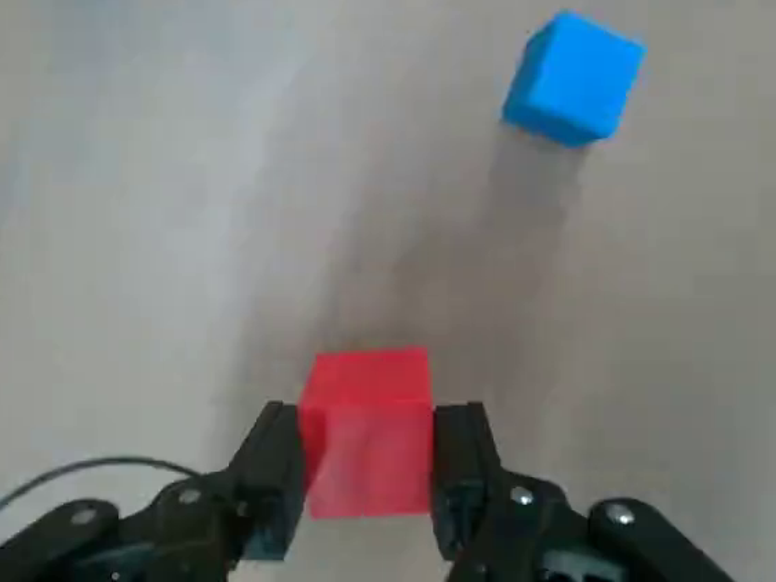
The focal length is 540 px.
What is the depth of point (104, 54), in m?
0.202
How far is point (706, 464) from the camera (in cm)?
25.1
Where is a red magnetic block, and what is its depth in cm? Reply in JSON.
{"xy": [368, 453], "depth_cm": 13.2}
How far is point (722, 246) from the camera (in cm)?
24.2
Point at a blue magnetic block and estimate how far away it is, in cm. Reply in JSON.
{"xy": [572, 77], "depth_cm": 19.0}
